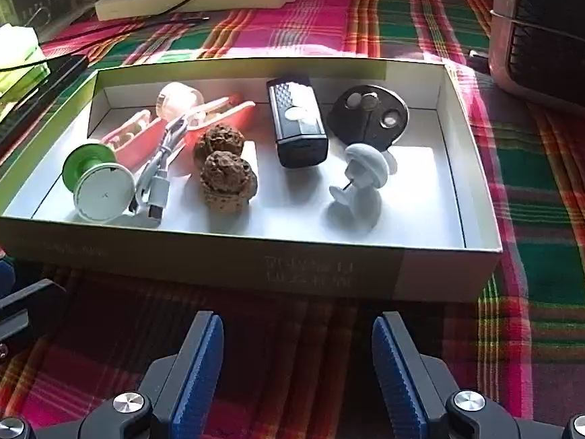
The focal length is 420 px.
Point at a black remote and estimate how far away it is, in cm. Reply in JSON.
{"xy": [298, 126], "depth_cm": 21.5}
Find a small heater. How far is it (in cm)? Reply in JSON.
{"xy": [575, 1], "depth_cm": 19.2}
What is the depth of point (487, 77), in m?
0.289
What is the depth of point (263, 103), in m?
0.268
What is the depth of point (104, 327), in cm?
16.7
